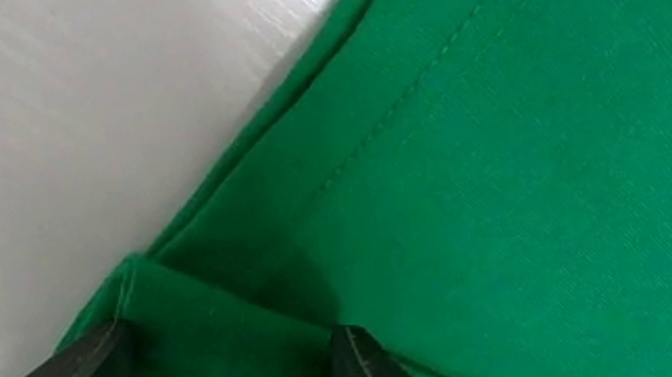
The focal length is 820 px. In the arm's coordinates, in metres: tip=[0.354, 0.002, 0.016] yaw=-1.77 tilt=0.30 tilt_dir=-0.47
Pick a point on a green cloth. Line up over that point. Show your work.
Green cloth: pixel (606, 117)
Going straight down, the gripper lands at: (227, 341)
Gap right in the image ~ 0.063 m
Gap up in the image ~ 0.040 m
Image right, in the arm's axes = (cos(yaw), sin(yaw)) = (cos(-1.77), sin(-1.77)) = (-0.198, -0.980)
Image up, in the arm's axes = (-sin(yaw), cos(yaw)) = (0.980, -0.198)
Move = gap right * image right + gap up * image up = 0.063 * (-0.198, -0.980) + 0.040 * (0.980, -0.198) = (0.027, -0.070) m
New position = tip + move = (0.354, 0.002) + (0.027, -0.070) = (0.381, -0.068) m
Length of the move = sqrt(0.027**2 + (-0.070)**2) = 0.075 m
Lined up already (within 0.02 m)? 0.075 >= 0.02, so no
